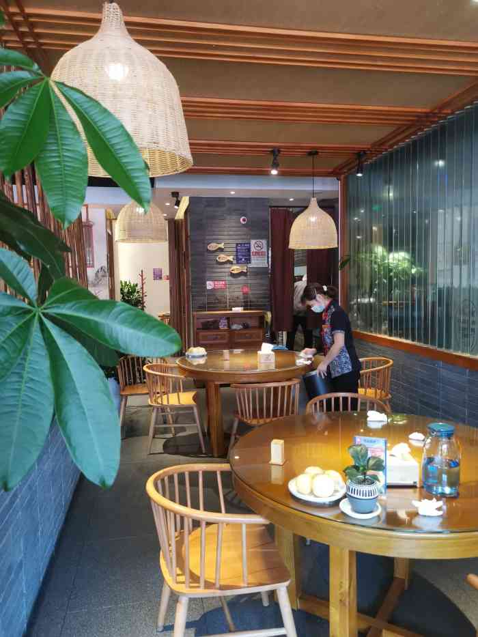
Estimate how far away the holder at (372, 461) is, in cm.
160.6
